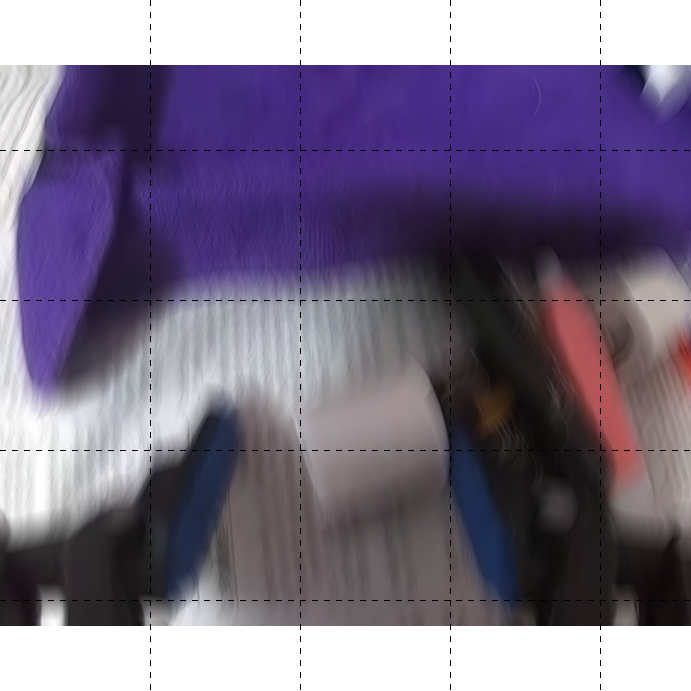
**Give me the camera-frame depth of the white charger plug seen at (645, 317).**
125 mm

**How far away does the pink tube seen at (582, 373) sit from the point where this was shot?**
134 mm

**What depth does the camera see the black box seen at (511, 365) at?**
123 mm

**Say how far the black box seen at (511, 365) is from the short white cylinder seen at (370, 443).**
45 mm

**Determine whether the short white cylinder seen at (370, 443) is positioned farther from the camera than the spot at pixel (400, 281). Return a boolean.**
false

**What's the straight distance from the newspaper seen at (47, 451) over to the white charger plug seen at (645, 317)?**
180 mm

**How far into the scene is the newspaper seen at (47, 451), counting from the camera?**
119 mm

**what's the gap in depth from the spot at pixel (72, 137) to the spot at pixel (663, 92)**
77 mm

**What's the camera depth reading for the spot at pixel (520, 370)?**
121 mm

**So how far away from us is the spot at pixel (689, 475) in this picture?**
134 mm

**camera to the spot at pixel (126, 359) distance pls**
133 mm

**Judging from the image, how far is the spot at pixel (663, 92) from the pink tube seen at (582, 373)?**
190 mm

